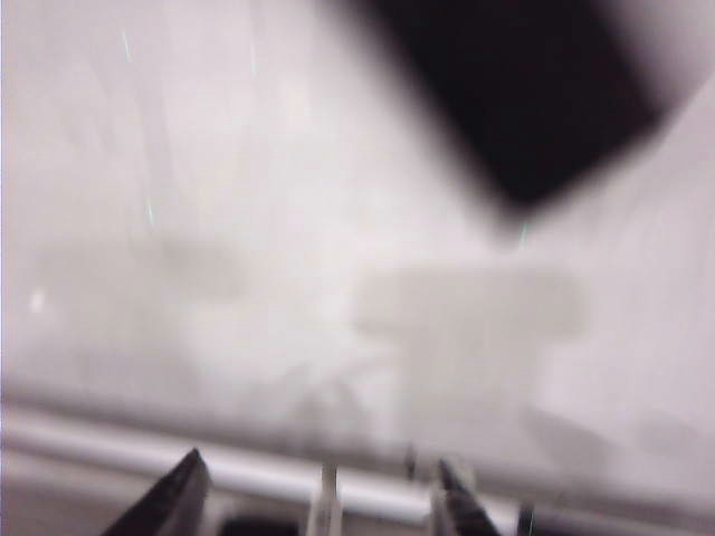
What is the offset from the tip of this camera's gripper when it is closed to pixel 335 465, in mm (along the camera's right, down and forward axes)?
(-4, 53, 136)

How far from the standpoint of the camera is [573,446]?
7.91 inches

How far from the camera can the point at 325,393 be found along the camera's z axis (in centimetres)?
21.8

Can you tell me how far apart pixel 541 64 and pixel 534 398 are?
0.127 m

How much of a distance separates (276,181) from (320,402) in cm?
10.1

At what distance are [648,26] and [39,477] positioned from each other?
31.7 centimetres

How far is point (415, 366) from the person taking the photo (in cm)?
20.0

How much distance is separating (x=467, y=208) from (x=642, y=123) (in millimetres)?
58

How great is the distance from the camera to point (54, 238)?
21.1cm

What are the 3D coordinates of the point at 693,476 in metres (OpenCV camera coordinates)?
(0.126, 0.081, 0.195)

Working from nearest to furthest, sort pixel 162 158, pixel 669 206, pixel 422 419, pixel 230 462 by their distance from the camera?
pixel 669 206
pixel 162 158
pixel 422 419
pixel 230 462

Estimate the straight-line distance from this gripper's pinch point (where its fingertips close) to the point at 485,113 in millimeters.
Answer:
89

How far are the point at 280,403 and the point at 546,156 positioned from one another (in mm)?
158

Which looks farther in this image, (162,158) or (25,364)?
(25,364)

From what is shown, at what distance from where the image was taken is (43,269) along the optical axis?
221 mm

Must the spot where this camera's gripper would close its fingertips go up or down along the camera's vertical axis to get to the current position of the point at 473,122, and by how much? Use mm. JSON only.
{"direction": "up", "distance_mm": 73}

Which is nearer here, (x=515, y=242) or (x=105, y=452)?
(x=515, y=242)

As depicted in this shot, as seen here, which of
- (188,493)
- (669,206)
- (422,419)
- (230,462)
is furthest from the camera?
(230,462)

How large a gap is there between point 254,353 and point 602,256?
5.52 inches

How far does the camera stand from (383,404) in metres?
0.214

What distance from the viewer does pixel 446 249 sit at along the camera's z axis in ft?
0.567

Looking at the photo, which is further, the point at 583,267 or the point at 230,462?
the point at 230,462

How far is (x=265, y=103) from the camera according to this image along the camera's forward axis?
162 millimetres

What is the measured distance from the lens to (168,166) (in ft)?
0.596

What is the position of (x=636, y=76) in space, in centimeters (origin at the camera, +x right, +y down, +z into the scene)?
(6.0, -4.2, 11.3)

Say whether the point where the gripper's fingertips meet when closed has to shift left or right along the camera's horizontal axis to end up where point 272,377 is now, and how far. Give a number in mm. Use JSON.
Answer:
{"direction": "left", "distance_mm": 31}

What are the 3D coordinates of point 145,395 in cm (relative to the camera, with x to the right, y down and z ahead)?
(-10.5, 6.2, 24.6)
